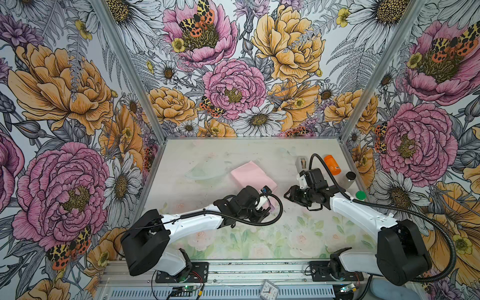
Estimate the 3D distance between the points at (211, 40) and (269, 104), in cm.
43.8
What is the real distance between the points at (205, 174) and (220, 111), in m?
0.386
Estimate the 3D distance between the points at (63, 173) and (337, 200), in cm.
85.6
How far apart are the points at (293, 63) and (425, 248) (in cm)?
84.7
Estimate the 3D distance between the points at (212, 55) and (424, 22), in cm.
85.6
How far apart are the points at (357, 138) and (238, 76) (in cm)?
79.3
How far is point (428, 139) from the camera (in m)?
0.706
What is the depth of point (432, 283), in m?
0.686
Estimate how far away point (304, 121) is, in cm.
119.4
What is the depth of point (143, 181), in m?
1.066
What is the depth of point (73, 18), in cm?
63.4
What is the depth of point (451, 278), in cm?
62.5
